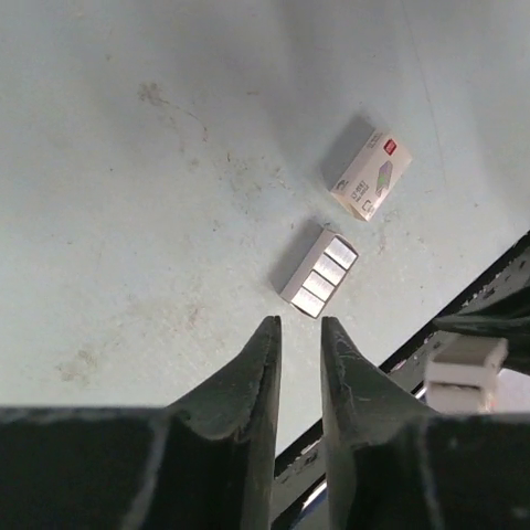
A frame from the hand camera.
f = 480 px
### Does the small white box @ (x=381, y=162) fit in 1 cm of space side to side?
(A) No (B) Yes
(A) No

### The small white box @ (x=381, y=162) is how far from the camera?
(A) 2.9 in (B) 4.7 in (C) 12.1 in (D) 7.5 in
(C) 12.1 in

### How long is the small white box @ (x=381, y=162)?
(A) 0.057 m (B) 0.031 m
(A) 0.057 m

